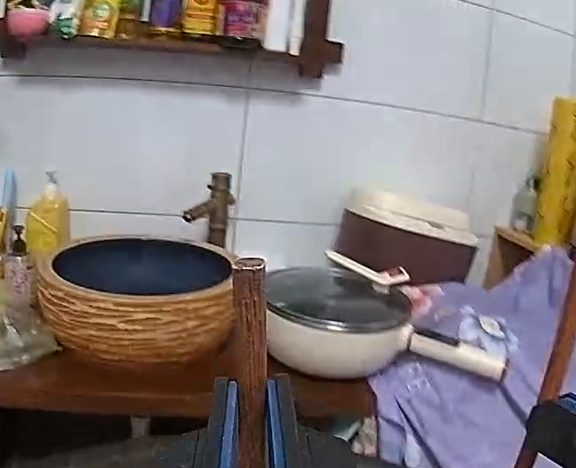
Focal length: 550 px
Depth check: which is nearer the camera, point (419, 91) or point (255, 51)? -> point (255, 51)
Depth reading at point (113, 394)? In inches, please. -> 31.2
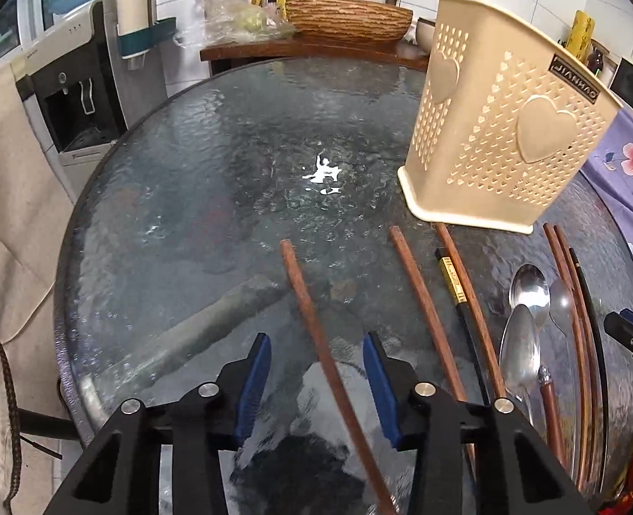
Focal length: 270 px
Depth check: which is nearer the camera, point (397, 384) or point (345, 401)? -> point (397, 384)
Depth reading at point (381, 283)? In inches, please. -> 6.3
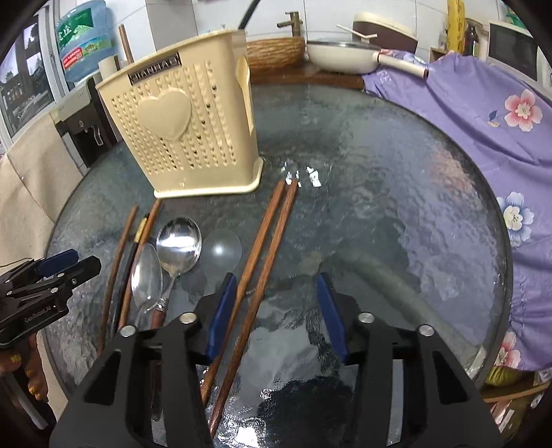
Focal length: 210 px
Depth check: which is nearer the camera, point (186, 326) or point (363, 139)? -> point (186, 326)
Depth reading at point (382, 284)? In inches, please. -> 5.6
